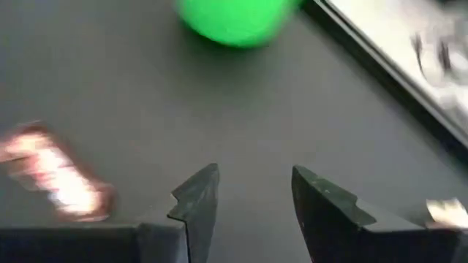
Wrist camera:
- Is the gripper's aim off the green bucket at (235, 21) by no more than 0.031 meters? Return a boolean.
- False
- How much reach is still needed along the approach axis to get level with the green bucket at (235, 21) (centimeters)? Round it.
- 14 centimeters
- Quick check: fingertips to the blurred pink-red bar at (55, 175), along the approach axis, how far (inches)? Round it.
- 2 inches
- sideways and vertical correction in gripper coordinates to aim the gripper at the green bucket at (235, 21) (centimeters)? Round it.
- 1 centimeter left, 7 centimeters up
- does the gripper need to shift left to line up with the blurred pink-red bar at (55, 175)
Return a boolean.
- True
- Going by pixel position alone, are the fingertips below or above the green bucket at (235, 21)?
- Below
